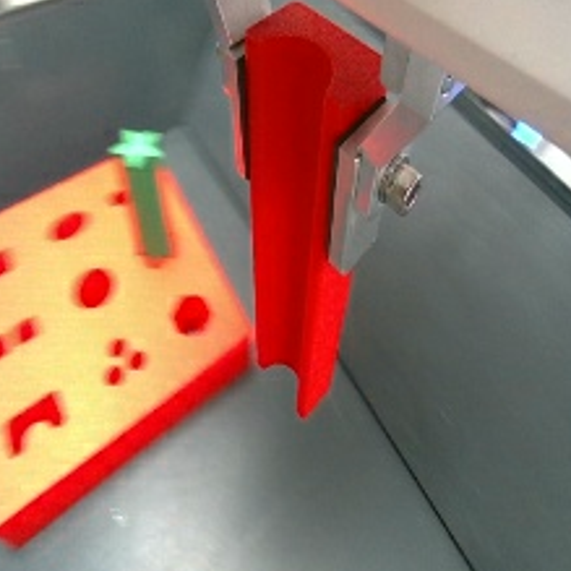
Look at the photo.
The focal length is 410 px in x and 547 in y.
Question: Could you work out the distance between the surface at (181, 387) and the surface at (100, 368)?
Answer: 7.1 centimetres

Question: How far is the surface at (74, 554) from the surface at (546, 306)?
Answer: 40.9 centimetres

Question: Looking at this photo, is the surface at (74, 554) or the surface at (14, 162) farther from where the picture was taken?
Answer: the surface at (14, 162)

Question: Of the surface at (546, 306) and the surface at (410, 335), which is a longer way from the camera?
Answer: the surface at (410, 335)

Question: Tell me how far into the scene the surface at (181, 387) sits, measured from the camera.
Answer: 34.9 centimetres

